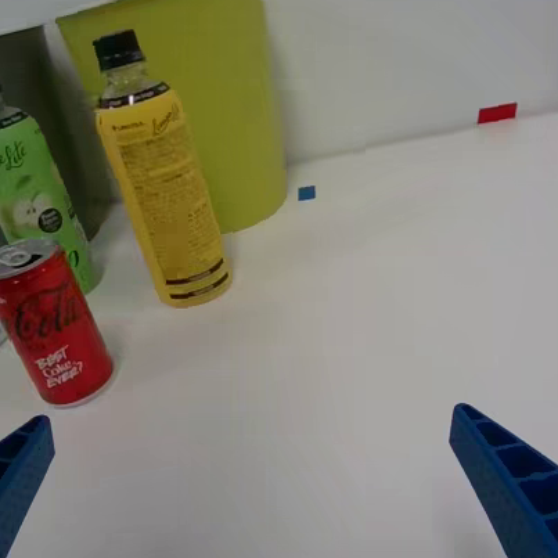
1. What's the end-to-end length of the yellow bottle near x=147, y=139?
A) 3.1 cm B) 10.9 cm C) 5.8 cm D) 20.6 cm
D)
